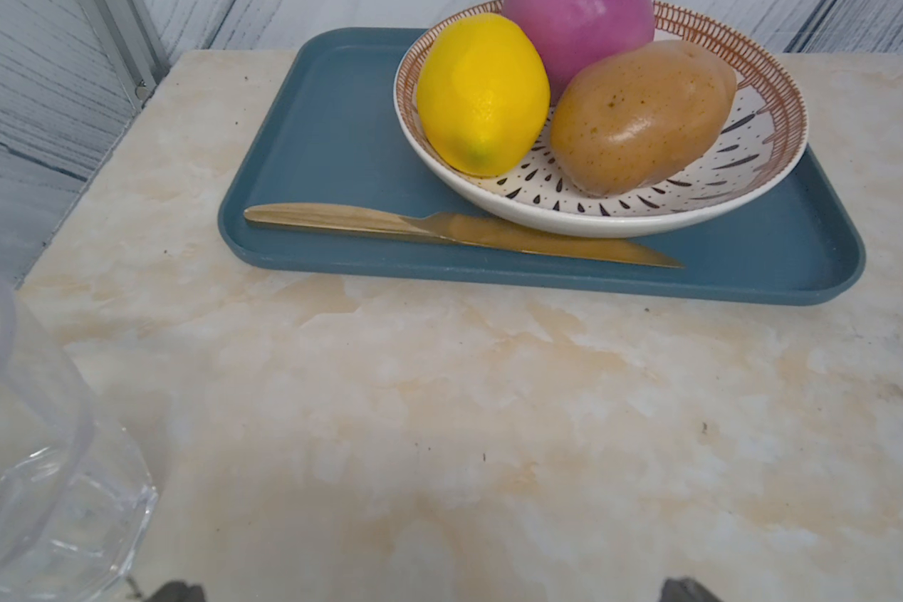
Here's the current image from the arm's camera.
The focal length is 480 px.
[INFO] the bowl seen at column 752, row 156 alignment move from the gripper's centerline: right: 15.8 centimetres, then up: 5.2 centimetres
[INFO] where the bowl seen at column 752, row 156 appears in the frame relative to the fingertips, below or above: above
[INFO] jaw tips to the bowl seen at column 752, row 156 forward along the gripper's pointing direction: 17.0 centimetres
